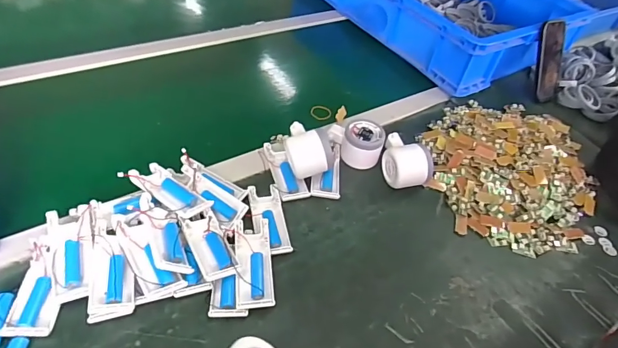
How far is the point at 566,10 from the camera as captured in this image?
843mm

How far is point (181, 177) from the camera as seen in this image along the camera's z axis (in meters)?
0.53

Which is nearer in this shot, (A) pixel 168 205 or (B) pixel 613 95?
(A) pixel 168 205

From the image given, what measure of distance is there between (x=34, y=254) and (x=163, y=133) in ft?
1.75

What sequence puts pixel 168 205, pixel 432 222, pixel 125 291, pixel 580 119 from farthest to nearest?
pixel 580 119 → pixel 432 222 → pixel 168 205 → pixel 125 291

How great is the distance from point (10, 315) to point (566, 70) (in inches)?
39.10

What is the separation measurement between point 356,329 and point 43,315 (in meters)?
0.31

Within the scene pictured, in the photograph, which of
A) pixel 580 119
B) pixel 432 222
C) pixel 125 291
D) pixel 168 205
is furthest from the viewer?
pixel 580 119

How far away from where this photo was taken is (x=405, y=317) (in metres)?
0.45

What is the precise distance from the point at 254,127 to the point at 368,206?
58.4cm

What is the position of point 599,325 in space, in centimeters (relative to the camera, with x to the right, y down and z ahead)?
(33.4, 17.5, 46.0)

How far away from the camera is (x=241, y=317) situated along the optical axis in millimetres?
428

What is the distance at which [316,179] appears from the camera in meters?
0.57

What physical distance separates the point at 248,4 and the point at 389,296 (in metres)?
0.95

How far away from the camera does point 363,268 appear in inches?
19.33

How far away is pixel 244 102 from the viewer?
3.400 ft

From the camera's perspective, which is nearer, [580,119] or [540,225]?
[540,225]

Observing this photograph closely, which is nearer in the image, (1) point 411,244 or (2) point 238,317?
(2) point 238,317

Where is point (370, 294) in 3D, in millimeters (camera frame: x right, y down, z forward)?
(70, 137, 468)

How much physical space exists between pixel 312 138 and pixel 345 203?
0.324 feet

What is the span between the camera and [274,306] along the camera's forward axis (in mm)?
438

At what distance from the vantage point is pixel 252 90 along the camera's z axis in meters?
1.03

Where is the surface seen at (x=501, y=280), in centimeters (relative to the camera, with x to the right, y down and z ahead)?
(23.5, 13.0, 49.3)
